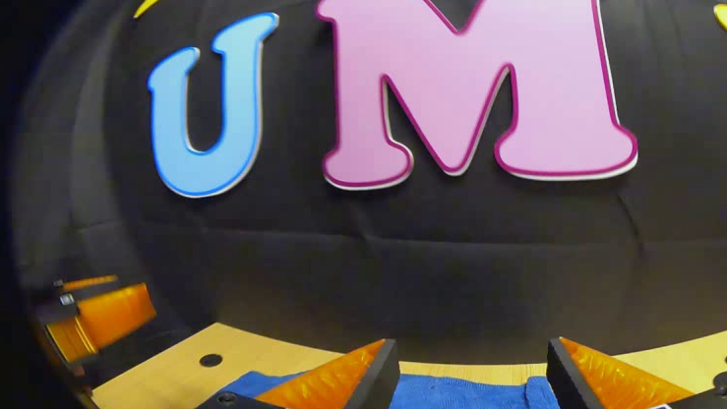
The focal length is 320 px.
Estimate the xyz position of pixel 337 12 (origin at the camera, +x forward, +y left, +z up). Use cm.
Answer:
(37.7, 6.5, 30.6)

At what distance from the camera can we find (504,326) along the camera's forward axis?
37.4cm

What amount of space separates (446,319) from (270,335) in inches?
15.19

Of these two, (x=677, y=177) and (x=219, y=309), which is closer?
(x=677, y=177)

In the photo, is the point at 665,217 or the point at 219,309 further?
the point at 219,309

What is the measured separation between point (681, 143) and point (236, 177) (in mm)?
651

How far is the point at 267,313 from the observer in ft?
1.845

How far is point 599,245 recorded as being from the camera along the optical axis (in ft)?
0.974

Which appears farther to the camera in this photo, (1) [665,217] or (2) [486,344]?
(2) [486,344]

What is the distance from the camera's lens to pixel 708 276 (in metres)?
0.224

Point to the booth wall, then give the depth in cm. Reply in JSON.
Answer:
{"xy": [468, 262], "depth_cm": 37.4}

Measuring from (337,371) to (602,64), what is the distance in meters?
0.404

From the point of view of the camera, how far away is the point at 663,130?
23.3cm

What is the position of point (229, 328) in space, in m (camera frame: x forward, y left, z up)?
(0.660, 0.349, -0.319)

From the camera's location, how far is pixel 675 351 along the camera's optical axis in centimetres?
26.0

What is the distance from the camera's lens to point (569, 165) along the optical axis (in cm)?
29.4

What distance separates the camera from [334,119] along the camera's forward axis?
410 mm

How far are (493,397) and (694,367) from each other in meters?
0.330
